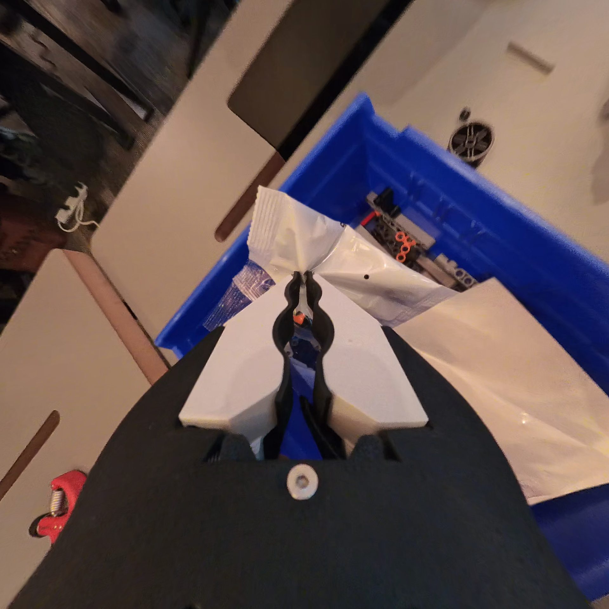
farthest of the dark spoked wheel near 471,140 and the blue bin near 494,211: dark spoked wheel
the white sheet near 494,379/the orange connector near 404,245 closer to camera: white sheet
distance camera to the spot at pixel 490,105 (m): 0.210
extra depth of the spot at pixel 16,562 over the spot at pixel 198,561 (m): 0.321
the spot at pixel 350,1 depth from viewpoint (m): 0.249
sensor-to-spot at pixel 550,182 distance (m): 0.196
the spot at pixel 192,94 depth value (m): 0.313
